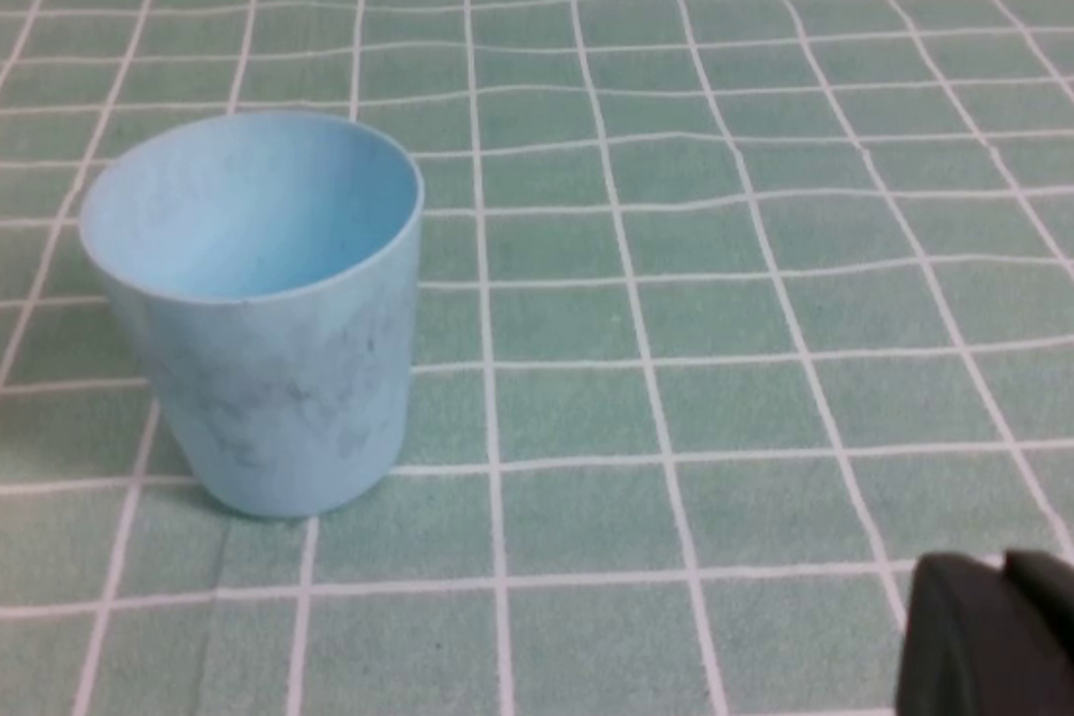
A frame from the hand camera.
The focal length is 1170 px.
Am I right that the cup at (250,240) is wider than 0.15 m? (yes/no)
No

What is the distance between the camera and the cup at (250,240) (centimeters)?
Roughly 32.5 cm

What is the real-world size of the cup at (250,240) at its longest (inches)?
Roughly 4.2 in

